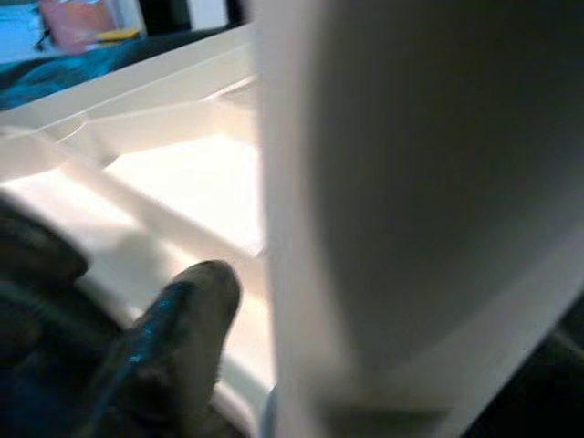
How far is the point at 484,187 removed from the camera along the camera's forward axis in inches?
1.83

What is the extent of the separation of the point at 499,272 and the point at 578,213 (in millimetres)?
14

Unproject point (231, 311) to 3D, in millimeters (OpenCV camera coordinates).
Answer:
(-14, 22, 84)

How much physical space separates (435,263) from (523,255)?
0.019 meters

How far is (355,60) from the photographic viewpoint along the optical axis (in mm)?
44

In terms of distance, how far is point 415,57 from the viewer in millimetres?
42

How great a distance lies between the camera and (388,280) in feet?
0.173

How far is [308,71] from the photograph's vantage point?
49 mm

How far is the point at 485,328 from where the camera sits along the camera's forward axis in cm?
6.5

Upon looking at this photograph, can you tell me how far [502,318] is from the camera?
6.5 cm

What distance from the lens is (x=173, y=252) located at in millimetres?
169

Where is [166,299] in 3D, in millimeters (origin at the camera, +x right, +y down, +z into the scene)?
(-25, 17, 72)

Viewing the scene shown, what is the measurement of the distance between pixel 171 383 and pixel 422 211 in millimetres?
47

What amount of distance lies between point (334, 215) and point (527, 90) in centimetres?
2.8

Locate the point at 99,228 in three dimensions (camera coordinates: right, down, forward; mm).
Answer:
(-96, 7, 182)

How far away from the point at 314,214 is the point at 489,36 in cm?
3.0

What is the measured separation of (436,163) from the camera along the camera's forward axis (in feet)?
0.146

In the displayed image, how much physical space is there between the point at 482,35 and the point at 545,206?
0.027 m
